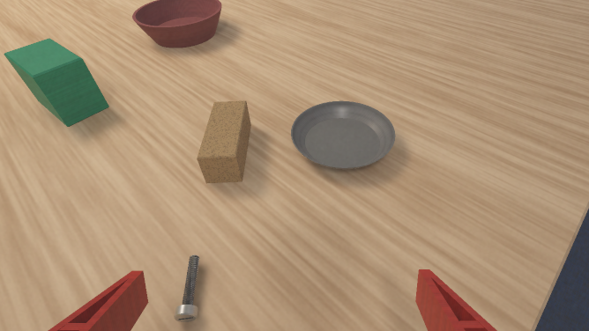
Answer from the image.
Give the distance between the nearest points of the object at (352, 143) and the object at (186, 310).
10 centimetres.
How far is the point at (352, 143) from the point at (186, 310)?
17 centimetres.
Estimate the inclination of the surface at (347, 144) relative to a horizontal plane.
0 degrees.
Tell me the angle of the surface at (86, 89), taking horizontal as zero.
90 degrees.
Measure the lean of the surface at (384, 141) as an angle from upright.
47 degrees.
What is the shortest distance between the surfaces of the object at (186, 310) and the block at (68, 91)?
20 centimetres.
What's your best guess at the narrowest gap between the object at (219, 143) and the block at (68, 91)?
12 centimetres.
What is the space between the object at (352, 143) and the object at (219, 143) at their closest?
4 centimetres.
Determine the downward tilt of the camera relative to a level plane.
46 degrees.
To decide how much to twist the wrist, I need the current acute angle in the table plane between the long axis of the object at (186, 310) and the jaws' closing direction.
84 degrees.
